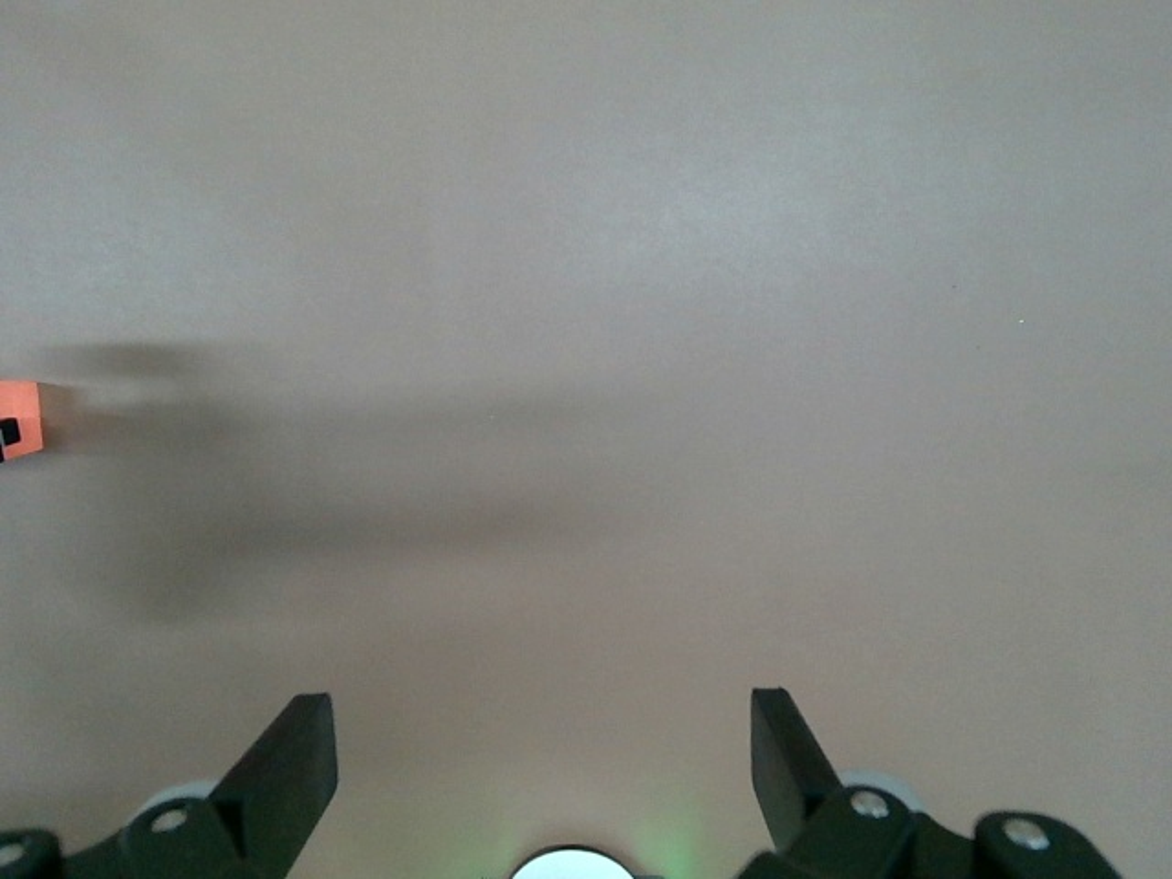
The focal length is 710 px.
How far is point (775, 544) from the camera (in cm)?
65.2
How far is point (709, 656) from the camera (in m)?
0.677
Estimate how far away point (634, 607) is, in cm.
66.9
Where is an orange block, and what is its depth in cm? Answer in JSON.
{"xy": [22, 434], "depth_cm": 63.2}
